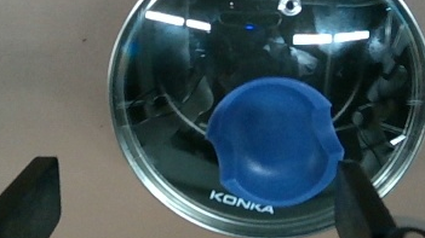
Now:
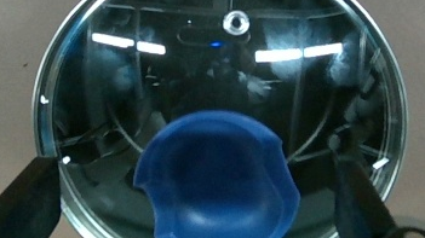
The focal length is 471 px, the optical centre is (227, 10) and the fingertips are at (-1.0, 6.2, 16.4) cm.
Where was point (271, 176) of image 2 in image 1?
[320, 135]
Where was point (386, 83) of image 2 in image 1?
[413, 66]
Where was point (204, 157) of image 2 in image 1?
[264, 116]
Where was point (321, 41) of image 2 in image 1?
[361, 24]
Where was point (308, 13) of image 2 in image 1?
[351, 1]
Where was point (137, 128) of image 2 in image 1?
[185, 94]
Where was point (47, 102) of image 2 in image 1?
[122, 69]
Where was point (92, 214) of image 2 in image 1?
[153, 168]
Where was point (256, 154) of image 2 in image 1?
[308, 114]
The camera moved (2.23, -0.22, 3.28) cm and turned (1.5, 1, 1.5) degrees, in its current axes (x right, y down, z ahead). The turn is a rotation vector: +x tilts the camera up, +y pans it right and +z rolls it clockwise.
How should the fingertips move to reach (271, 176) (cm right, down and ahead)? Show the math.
In image 1: (320, 135)
Lens distortion: small
With the camera's turn undone = (320, 135) rotated by (-1.5, -1, -1.5) degrees = (316, 145)
Disparity in x = 316 − 271 = 45 px
Pixels from centre = 316 − 227 = 89 px
Depth = (focal length × move right − pixels from centre × move ahead) / disparity = (471 × 2.23 − 89 × 3.28) / 45 = (1050.33 − 291.92) / 45 = 758.41 / 45 = 16.9 cm
Right of the camera = (x − centre x) × depth / focal length = (271 − 227) × 16.9 / 471 = 1.6 cm
Down from the camera = (y − centre y) × depth / focal length = (176 − 10) × 16.9 / 471 = 6.0 cm
From the fingertips = (right, down, depth) − fingertips = (1.6, 6.0, 16.9) − (-1.0, 6.2, 16.4) = (2.6, -0.2, 0.5) cm
Would closing now pinch that exact spot? maybe
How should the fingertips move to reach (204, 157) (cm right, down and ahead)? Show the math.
In image 1: (264, 116)
Lens distortion: small
With the camera's turn undone = (264, 116) rotated by (-1.5, -1, -1.5) degrees = (259, 128)
Disparity in x = 259 − 204 = 55 px
Pixels from centre = 259 − 227 = 32 px
Depth = (focal length × move right − pixels from centre × move ahead) / disparity = (471 × 2.23 − 32 × 3.28) / 55 = (1050.33 − 104.96) / 55 = 945.37 / 55 = 17.2 cm
Right of the camera = (x − centre x) × depth / focal length = (204 − 227) × 17.2 / 471 = -0.8 cm
Down from the camera = (y − centre y) × depth / focal length = (157 − 10) × 17.2 / 471 = 5.4 cm
From the fingertips = (right, down, depth) − fingertips = (-0.8, 5.4, 17.2) − (-1.0, 6.2, 16.4) = (0.2, -0.8, 0.8) cm
Would closing now pinch that exact spot? maybe
